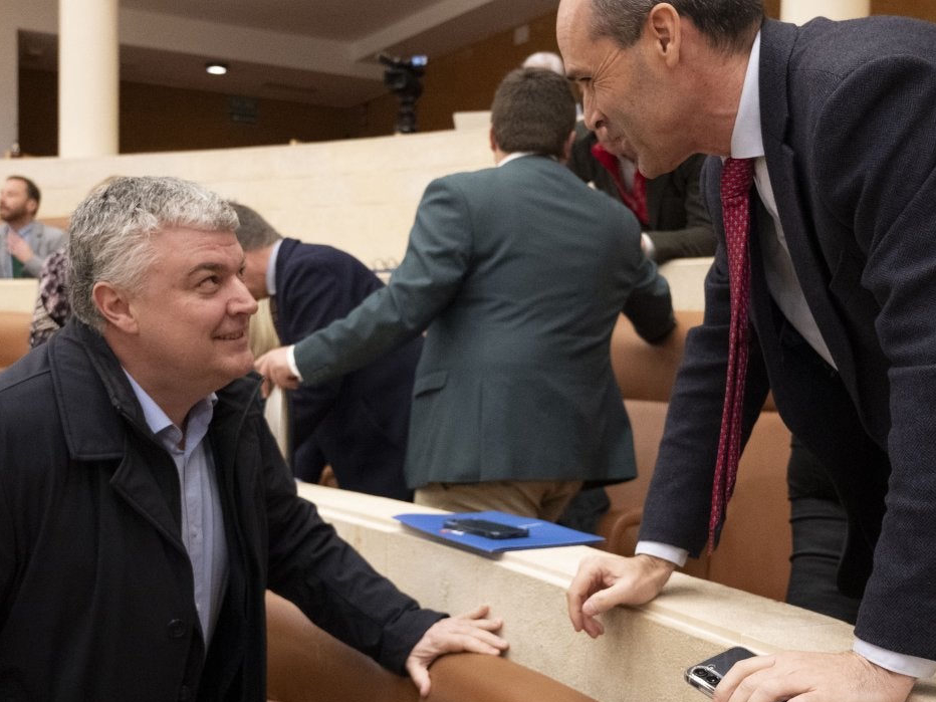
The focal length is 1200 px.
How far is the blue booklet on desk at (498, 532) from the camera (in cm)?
172.3
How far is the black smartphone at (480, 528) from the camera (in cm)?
173.5
